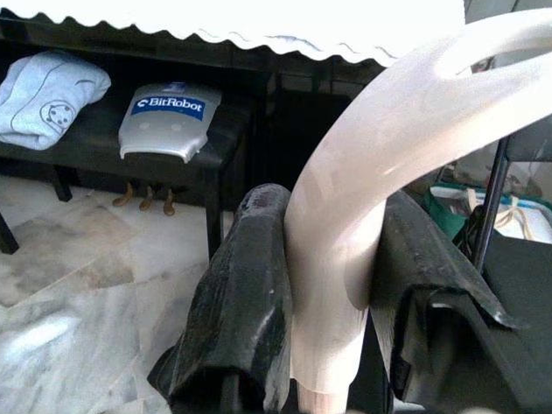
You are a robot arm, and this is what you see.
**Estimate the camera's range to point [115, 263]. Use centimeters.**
103.0 cm

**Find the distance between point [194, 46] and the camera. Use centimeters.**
62.0 cm

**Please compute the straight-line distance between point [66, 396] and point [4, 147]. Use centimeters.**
54.2 cm

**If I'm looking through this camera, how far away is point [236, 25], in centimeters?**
58.3 cm

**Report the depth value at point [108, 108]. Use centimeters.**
78.3 cm

